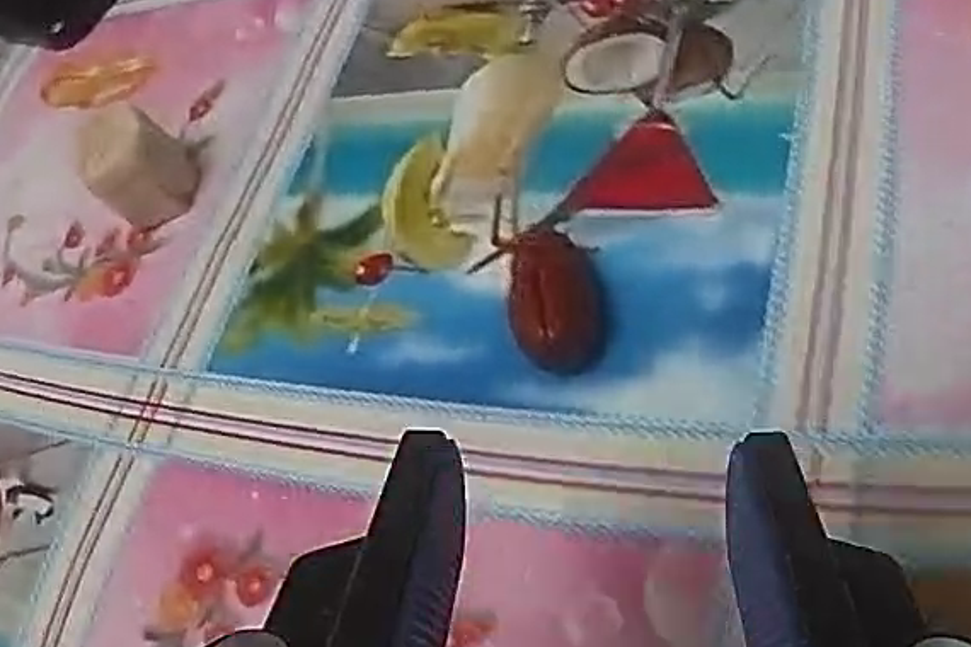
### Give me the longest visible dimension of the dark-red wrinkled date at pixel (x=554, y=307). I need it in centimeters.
It's 3.1 cm long.

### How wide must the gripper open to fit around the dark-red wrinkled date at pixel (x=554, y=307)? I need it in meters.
Somewhere near 0.019 m.

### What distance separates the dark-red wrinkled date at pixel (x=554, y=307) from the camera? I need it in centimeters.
Estimated at 19.1 cm.

